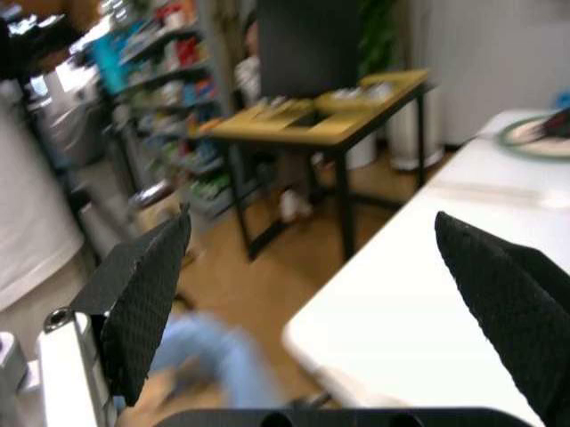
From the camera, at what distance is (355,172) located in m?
2.694

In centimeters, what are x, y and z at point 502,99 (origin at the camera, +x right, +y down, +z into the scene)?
(163.8, -64.2, 211.0)

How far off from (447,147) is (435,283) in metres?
2.547

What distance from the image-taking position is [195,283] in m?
2.035

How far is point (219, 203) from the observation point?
2777 mm

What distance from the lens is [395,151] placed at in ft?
7.753

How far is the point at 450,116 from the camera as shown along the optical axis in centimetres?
241.9

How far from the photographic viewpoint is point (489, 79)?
6.991 feet

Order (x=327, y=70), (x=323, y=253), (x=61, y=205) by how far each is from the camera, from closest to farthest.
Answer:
(x=61, y=205)
(x=327, y=70)
(x=323, y=253)

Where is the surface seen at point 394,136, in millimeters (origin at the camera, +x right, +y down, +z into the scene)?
(907, -474, 2327)

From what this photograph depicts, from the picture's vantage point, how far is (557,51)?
182.1cm

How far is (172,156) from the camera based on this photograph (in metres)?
3.166

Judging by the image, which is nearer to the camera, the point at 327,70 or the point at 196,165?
the point at 327,70

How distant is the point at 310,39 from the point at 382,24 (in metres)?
1.357

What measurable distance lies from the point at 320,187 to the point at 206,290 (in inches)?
44.46

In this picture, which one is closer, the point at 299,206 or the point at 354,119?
the point at 354,119

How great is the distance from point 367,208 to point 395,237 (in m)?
1.770

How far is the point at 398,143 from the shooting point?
2.314 metres

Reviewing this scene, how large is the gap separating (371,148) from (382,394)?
260.7cm

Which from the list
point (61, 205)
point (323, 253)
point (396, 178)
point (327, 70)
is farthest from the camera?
point (396, 178)

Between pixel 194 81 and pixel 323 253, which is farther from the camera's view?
pixel 194 81

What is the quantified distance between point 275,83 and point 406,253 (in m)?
1.083

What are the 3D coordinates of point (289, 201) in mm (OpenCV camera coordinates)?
(46, -69, 2065)
